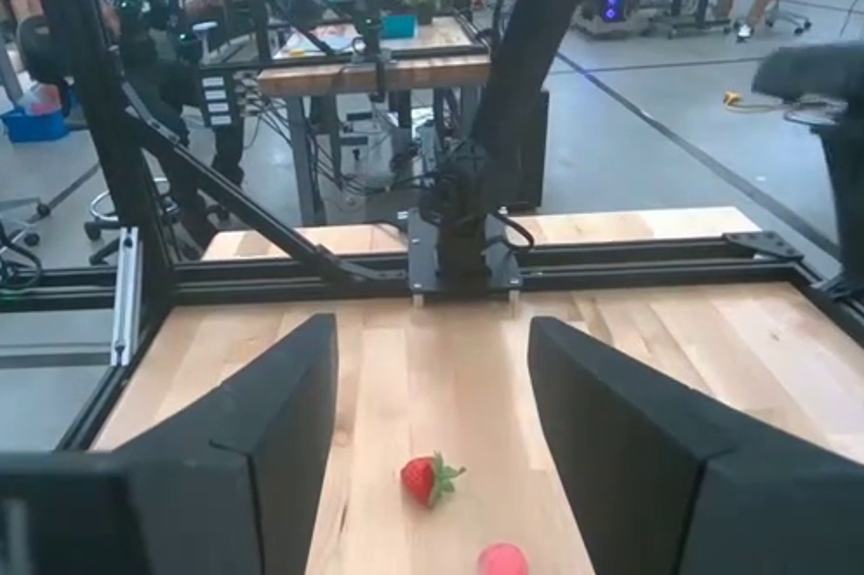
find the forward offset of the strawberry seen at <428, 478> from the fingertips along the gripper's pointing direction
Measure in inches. 9.3 inches ahead.
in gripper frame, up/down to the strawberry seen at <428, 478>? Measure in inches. Nudge it 9.3 inches down.
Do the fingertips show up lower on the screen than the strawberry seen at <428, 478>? No.
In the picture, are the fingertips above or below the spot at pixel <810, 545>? The fingertips appear above the spot at pixel <810, 545> in the picture.
